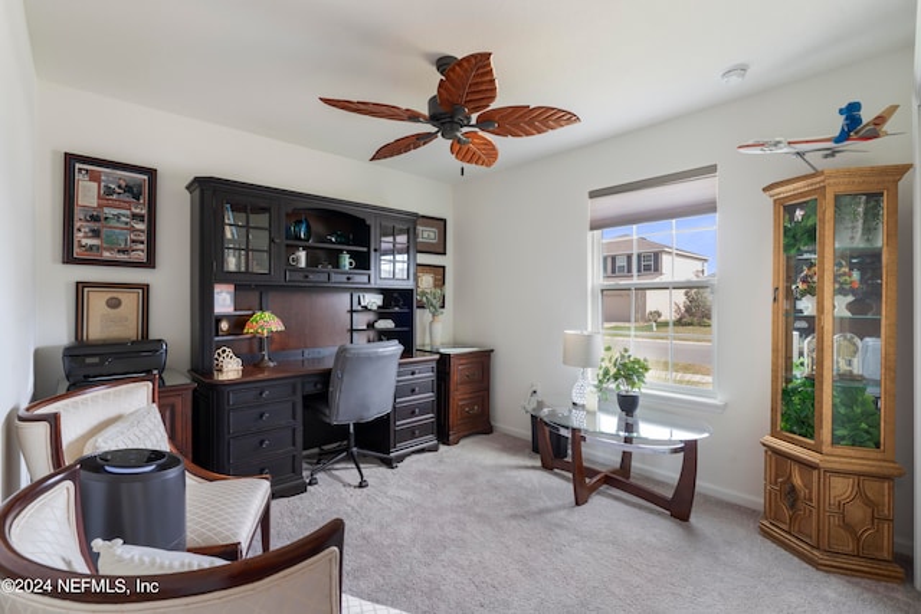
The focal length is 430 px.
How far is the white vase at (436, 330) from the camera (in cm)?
438.7
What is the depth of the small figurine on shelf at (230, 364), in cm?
300.5
